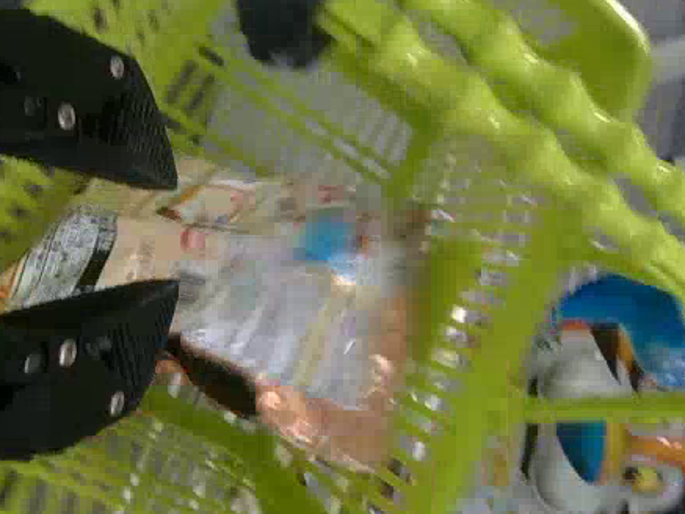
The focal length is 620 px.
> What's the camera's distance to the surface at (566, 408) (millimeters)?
249 millimetres
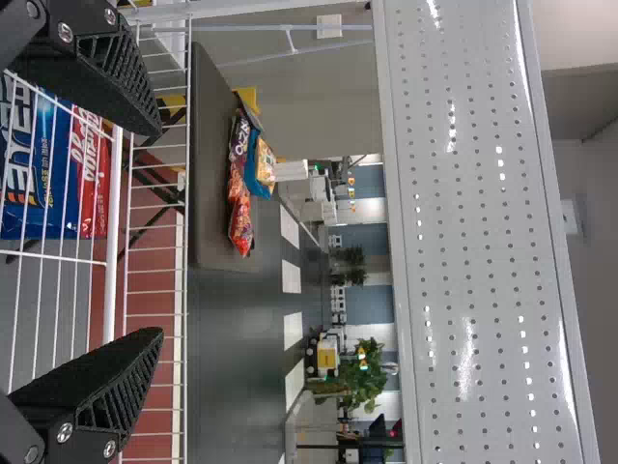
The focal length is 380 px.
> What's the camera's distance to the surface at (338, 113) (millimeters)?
1946 millimetres
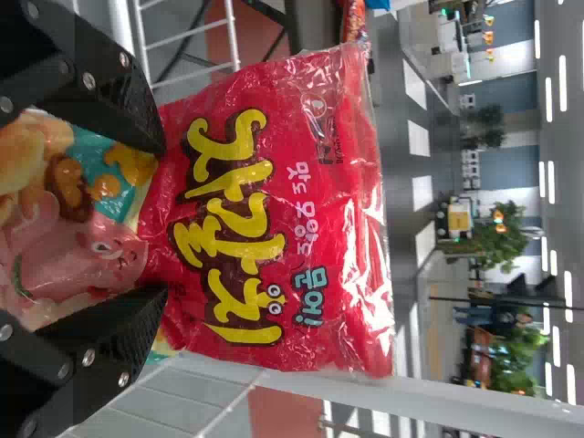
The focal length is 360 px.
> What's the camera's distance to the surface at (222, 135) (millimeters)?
161 millimetres
